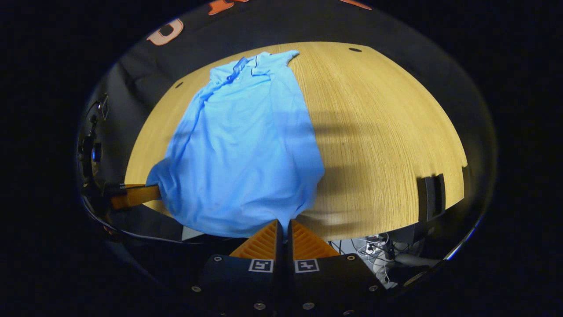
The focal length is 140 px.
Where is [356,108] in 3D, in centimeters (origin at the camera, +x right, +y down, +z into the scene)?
(11.8, -9.8, 18.7)

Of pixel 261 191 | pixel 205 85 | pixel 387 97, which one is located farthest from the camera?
pixel 205 85

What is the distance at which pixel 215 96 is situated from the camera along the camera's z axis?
274 millimetres

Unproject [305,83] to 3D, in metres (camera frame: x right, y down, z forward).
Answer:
(0.045, -0.176, 0.235)

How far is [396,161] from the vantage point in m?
0.14

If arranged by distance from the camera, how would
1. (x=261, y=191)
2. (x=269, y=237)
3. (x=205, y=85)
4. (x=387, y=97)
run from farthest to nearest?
1. (x=205, y=85)
2. (x=387, y=97)
3. (x=261, y=191)
4. (x=269, y=237)

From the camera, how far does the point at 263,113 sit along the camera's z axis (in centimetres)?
21.4

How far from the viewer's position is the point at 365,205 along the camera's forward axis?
134 mm

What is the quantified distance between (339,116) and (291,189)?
0.455 feet

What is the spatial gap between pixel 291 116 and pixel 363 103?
5.01 inches

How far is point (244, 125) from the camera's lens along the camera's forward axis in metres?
0.21

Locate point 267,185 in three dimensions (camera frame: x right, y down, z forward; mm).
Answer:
(-17, 30, 161)

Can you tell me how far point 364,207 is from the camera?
13.3cm

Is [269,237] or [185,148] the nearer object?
[269,237]

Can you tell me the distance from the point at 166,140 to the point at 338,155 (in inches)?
14.98

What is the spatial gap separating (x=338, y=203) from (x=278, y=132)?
0.13m

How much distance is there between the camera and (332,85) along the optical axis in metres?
0.22

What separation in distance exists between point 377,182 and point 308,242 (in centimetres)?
11.3

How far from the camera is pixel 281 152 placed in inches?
6.93

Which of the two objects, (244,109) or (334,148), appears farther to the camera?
(244,109)

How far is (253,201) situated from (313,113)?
0.16m

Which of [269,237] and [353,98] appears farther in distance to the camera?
[353,98]

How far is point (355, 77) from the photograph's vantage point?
222mm
